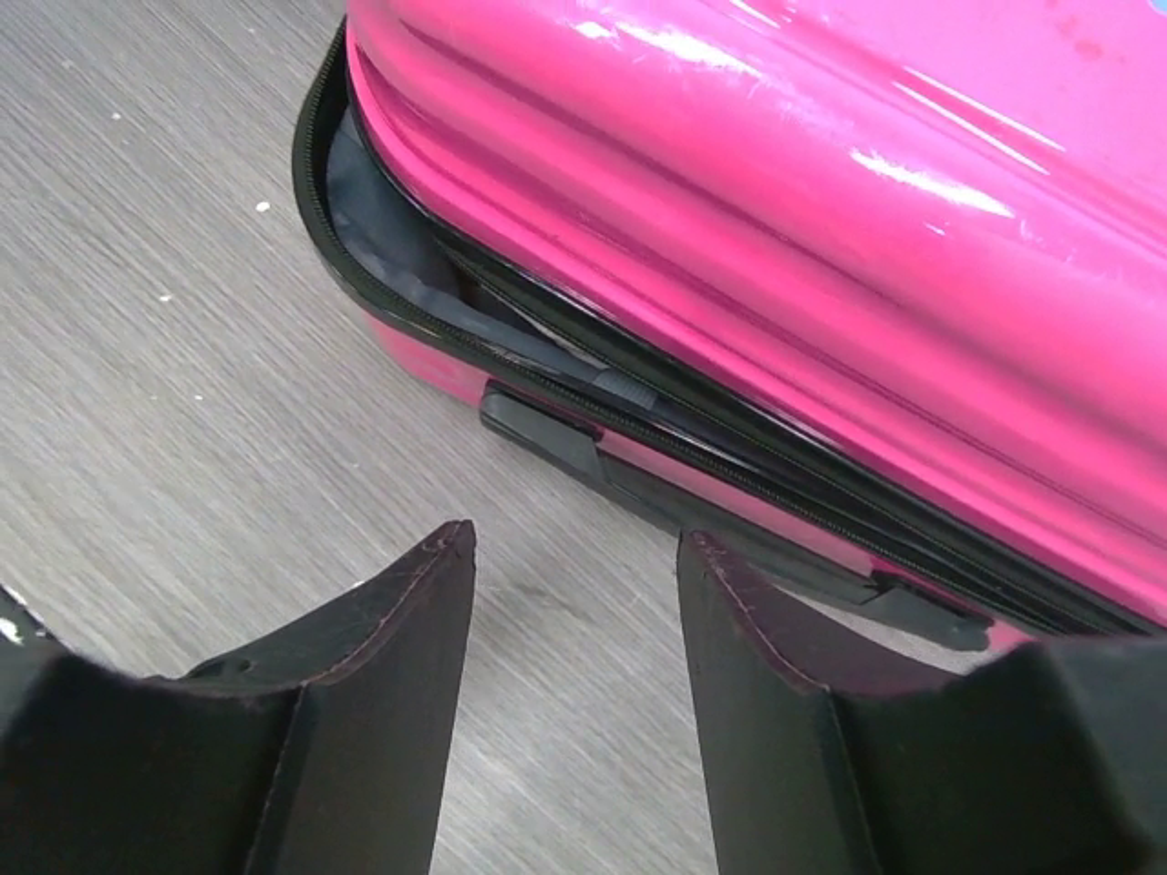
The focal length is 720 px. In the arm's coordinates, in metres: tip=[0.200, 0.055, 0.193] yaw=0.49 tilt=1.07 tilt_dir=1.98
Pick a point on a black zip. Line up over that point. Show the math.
Black zip: at (792, 473)
Going straight down, the gripper lands at: (516, 549)
Offset right in the picture ≈ 0.084 m
Offset up in the picture ≈ 0.023 m
Picture right, in the arm's axes = (cos(yaw), sin(yaw)) = (cos(0.49), sin(0.49)) = (0.882, 0.471)
Picture up, in the arm's axes = (-sin(yaw), cos(yaw)) = (-0.471, 0.882)
Move = offset right · picture right + offset up · picture up = 0.084 · (0.882, 0.471) + 0.023 · (-0.471, 0.882) = (0.063, 0.060) m
Target = tip + move = (0.200, 0.055) + (0.063, 0.060) = (0.263, 0.115) m
Length of the move = √(0.063² + 0.060²) = 0.087 m
Lined up before moving (within 0.02 m)? 0.087 ≥ 0.02, so no
